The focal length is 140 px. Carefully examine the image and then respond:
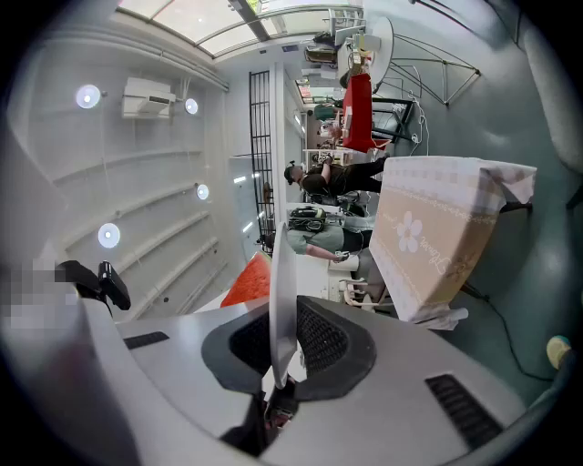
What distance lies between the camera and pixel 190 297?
4.678 meters

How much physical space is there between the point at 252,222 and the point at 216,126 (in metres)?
4.483

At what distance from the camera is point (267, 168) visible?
16.231 ft

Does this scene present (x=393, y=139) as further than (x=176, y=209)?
No

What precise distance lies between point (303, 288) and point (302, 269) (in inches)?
23.61

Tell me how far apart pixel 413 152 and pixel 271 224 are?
5553mm

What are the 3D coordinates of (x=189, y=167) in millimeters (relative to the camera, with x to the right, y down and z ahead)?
(-3953, -2403, 4257)

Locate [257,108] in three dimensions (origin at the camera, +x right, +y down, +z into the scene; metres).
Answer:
(-1.286, -4.306, 3.870)

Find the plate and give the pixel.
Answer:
(282, 265)

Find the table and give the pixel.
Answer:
(438, 238)

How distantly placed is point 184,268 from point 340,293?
5466 mm

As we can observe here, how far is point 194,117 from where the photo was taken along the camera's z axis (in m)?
3.696

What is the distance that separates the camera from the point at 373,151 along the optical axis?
221.6 centimetres

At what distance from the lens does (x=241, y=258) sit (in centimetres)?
693.5

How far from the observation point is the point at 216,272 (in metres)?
5.916

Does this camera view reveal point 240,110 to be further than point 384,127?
Yes

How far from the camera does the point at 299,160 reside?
5645mm

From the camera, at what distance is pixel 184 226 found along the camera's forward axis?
14.641 feet

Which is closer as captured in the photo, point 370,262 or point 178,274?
point 370,262

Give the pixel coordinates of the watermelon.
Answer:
[251,282]
